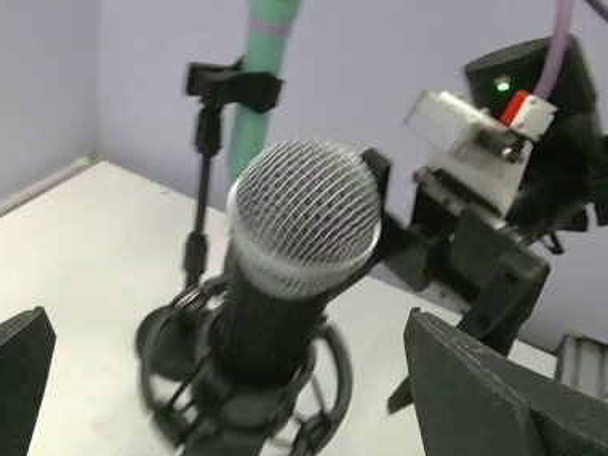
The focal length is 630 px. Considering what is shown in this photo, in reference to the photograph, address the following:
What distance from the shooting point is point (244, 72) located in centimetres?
51.9

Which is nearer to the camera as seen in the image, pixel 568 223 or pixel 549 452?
pixel 549 452

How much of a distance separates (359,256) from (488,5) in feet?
1.874

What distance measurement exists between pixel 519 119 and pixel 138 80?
707mm

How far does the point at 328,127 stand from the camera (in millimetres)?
836

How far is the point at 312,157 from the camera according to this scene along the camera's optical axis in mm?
217

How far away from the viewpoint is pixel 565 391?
9.8 centimetres

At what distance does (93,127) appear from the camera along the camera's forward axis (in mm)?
971

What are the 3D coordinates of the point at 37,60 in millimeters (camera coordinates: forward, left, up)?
(806, 352, 222)

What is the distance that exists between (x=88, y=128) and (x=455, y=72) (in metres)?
0.556

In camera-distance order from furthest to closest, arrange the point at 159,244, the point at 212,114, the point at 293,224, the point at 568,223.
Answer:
the point at 159,244 → the point at 212,114 → the point at 568,223 → the point at 293,224

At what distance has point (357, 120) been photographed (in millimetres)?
817

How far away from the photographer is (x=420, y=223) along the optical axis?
0.425 metres

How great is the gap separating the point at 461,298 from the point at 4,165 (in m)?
0.656

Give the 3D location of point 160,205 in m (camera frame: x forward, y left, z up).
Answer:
(0.893, 0.207, 0.032)

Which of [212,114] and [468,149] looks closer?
[468,149]

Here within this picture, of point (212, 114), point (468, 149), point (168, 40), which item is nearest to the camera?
point (468, 149)

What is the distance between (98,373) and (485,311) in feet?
1.368

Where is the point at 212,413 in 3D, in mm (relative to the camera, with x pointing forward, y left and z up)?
(259, 39, -78)

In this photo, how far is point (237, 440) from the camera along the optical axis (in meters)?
0.270

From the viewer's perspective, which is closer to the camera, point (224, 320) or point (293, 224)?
point (293, 224)

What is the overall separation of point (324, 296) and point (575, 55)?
25.5 centimetres

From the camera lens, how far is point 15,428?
123mm
